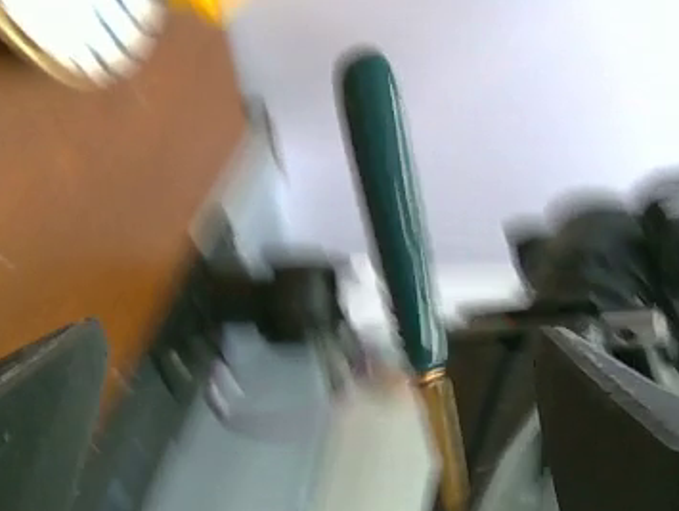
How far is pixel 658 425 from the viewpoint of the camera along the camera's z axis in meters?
0.093

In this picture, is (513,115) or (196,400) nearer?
(196,400)

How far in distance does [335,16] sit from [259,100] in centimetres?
14.9

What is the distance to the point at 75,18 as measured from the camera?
459 mm

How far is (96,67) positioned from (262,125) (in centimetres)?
44.3

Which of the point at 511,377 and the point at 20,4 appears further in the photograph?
the point at 20,4

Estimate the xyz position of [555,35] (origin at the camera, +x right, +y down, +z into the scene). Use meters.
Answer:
(0.238, -0.242, 0.803)

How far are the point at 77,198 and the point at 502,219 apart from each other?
600 millimetres

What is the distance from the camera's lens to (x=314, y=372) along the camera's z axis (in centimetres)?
115.2

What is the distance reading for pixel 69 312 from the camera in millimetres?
514

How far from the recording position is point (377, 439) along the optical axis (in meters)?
1.258

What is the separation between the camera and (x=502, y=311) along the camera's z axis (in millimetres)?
253

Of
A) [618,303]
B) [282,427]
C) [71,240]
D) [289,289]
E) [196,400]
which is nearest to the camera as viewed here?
[618,303]

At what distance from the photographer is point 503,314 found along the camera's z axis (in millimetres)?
250

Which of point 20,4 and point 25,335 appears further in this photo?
point 25,335

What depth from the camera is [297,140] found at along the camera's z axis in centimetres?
94.2

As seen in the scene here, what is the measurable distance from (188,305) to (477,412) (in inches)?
19.73

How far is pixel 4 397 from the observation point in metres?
0.107

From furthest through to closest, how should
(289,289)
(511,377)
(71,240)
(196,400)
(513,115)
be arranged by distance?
(513,115)
(196,400)
(289,289)
(71,240)
(511,377)

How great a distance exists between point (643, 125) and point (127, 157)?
0.592m

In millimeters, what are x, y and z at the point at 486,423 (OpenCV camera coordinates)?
(41, 47, 211)

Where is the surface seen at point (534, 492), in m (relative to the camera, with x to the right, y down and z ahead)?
(0.056, 0.068, 0.215)

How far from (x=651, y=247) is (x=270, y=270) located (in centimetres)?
41.1
